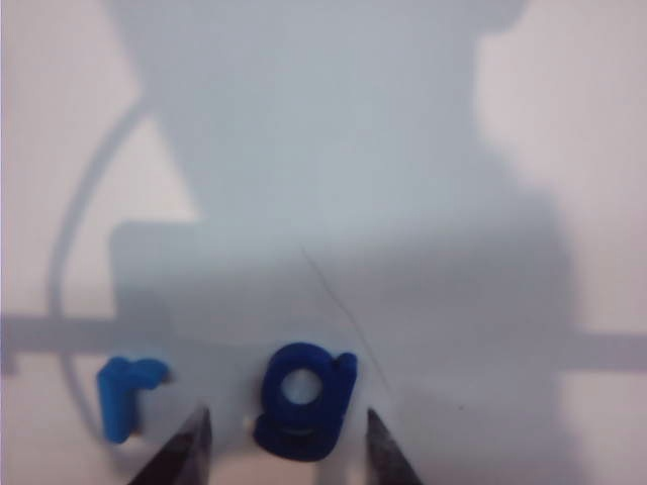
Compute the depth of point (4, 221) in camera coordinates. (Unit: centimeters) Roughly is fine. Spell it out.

twelve centimetres

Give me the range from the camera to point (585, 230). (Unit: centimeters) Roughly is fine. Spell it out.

eleven centimetres

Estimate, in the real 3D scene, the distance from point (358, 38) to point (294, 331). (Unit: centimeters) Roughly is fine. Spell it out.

seven centimetres

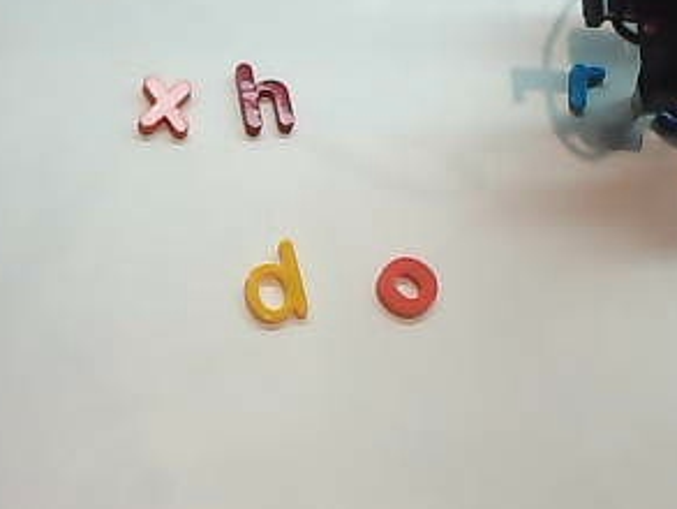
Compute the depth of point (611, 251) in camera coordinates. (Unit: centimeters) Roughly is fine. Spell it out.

forty-six centimetres

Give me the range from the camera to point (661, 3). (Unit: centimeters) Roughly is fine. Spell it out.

thirty-nine centimetres

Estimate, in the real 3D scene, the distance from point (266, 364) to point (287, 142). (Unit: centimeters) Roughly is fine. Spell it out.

ten centimetres

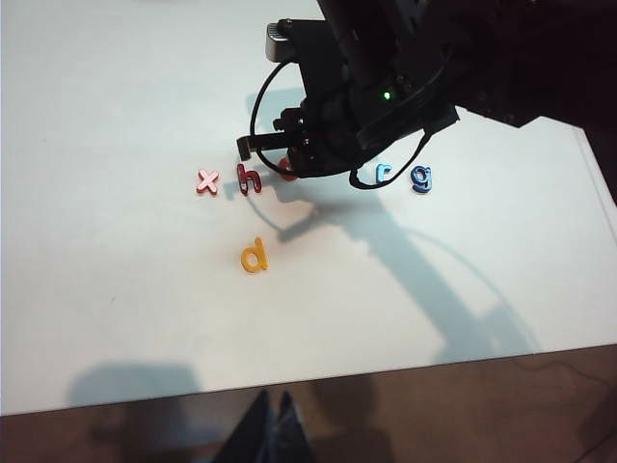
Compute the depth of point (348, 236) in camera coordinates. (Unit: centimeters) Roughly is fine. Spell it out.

forty-five centimetres

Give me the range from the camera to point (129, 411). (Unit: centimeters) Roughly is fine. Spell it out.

one hundred four centimetres

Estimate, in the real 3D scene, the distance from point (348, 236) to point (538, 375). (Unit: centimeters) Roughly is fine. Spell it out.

one hundred sixteen centimetres

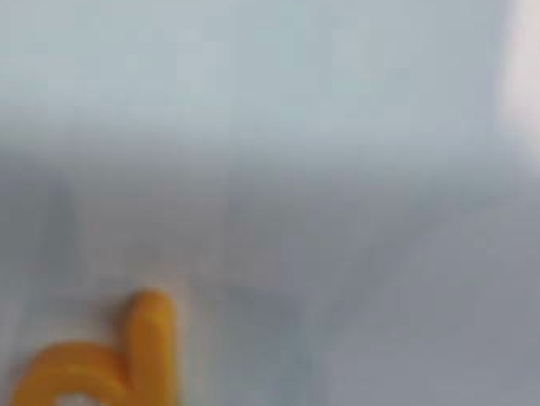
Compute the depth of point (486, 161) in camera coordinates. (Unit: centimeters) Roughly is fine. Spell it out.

nine centimetres

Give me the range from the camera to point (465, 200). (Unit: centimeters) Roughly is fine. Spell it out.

nine centimetres

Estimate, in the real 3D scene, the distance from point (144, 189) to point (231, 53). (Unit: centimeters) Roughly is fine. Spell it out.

two centimetres

